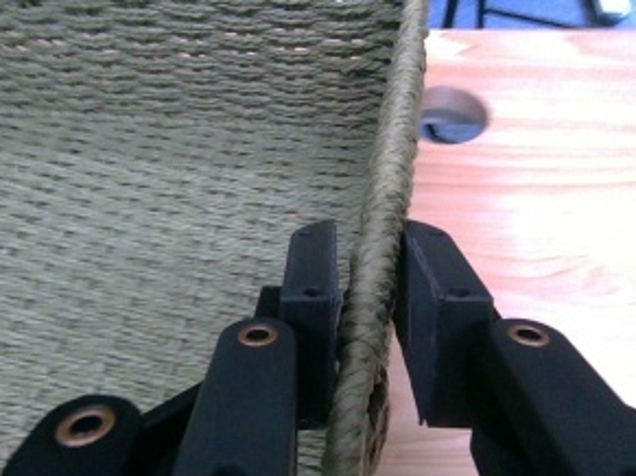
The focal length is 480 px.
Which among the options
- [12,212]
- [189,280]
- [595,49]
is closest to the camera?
[189,280]

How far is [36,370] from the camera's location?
190 mm

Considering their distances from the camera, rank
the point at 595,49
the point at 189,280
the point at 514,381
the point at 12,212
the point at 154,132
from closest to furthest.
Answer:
the point at 514,381 < the point at 189,280 < the point at 12,212 < the point at 154,132 < the point at 595,49

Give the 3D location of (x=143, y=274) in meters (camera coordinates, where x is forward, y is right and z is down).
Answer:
(0.210, -0.078, 0.016)

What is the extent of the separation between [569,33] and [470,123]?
104 mm

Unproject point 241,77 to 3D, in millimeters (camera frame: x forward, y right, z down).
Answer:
(238, -38, -80)

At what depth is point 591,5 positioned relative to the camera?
135.2 cm

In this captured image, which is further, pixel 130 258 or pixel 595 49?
pixel 595 49

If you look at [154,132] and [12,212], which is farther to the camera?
[154,132]

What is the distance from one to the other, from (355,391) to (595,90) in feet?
0.894

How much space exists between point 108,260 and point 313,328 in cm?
16.8

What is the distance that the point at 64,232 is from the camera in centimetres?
22.5

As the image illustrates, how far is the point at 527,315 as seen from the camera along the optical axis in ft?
0.654

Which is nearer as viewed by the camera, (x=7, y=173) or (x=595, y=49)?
(x=7, y=173)

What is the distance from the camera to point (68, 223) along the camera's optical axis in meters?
0.227

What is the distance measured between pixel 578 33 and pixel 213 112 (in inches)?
9.37

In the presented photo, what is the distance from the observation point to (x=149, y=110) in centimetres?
26.1

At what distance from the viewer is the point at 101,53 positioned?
238 millimetres

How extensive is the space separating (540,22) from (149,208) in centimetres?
135.9

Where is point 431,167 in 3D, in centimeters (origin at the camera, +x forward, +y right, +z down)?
(25.0, 6.0, -3.7)

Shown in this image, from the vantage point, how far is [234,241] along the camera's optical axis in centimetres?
21.8

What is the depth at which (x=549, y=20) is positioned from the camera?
131.9 cm

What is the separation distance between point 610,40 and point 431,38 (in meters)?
0.111
